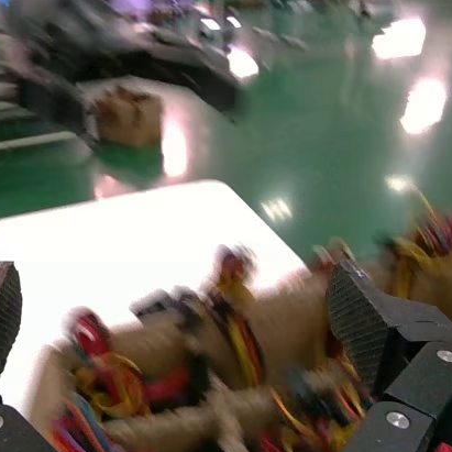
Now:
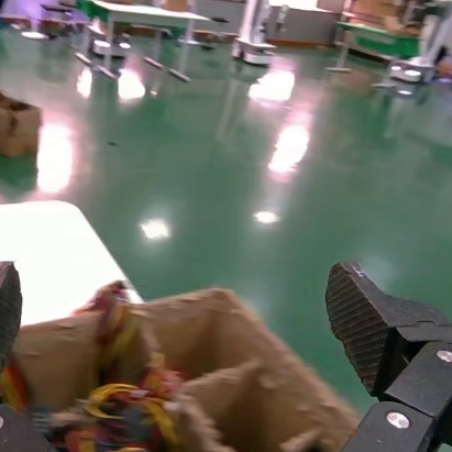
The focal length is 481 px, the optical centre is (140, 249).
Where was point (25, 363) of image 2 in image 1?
[255, 329]
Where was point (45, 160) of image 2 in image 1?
[169, 146]
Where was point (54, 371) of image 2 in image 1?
[280, 336]
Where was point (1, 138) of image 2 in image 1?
[127, 130]
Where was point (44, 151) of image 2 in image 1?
[168, 137]
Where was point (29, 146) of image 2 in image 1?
[153, 135]
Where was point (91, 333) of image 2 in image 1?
[315, 298]
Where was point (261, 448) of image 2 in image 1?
out of view
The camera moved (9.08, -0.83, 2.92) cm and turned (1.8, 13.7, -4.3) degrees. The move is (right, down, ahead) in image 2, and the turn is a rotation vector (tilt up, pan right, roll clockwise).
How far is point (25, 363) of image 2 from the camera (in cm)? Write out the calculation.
Same point in image 1: (255, 329)
Lens distortion: small
With the camera's turn undone = (255, 329) rotated by (-1.8, -13.7, 4.3) degrees = (132, 346)
Shift in x = 132 - 25 = 107 px
Pixels from centre = 132 - 140 = -8 px
Depth = (focal length * move right - pixels from centre * move ahead) / shift = (481 * 9.08 - (-8) * 2.92) / 107 = (4367.48 - (-23.36)) / 107 = 4390.84 / 107 = 41.0 cm
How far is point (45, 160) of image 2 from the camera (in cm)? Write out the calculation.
Same point in image 1: (169, 146)
Lens distortion: small
With the camera's turn undone = (169, 146) rotated by (-1.8, -13.7, 4.3) degrees = (61, 159)
Shift in x = 61 - 45 = 16 px
Pixels from centre = 61 - 140 = -79 px
Depth = (focal length * move right - pixels from centre * move ahead) / shift = (481 * 9.08 - (-79) * 2.92) / 16 = (4367.48 - (-230.68)) / 16 = 4598.16 / 16 = 287.4 cm
